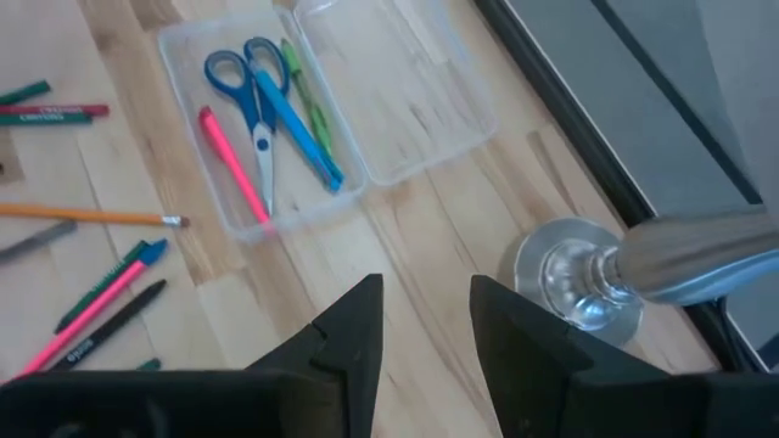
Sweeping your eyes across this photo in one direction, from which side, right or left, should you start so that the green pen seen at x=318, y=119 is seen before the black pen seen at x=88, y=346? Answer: Right.
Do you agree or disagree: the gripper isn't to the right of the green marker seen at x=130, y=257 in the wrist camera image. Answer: Disagree.
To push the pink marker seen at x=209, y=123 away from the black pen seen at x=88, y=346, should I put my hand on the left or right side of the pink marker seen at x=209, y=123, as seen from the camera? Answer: Left.
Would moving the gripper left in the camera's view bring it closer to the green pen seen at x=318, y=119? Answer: Yes.
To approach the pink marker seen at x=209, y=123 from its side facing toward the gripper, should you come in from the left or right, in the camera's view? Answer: Right.
